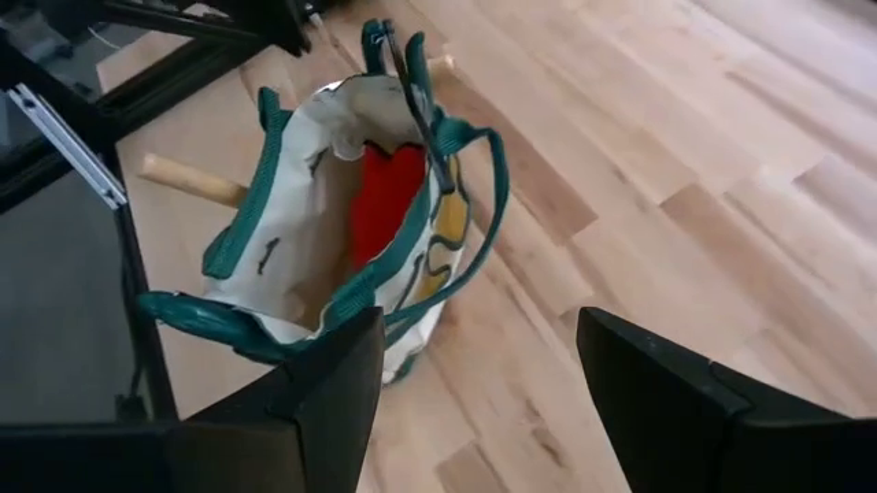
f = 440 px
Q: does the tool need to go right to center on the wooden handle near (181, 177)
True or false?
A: false
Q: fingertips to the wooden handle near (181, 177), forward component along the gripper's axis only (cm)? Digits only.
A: 17.5
